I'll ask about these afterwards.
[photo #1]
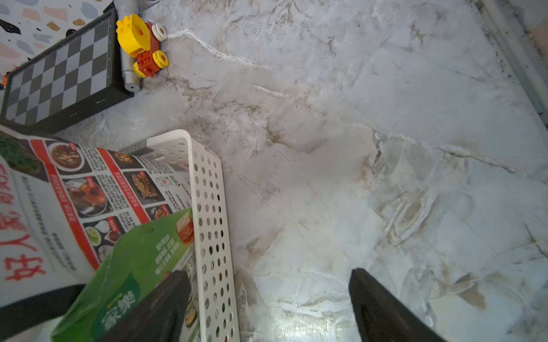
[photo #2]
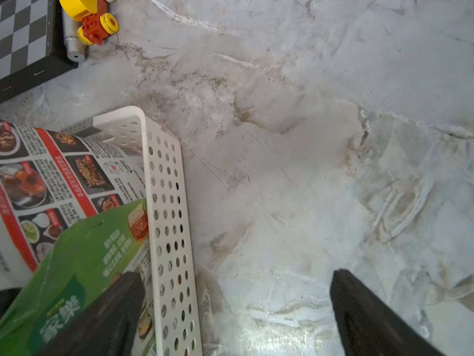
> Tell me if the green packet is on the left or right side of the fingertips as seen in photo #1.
left
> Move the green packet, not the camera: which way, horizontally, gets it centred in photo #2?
right
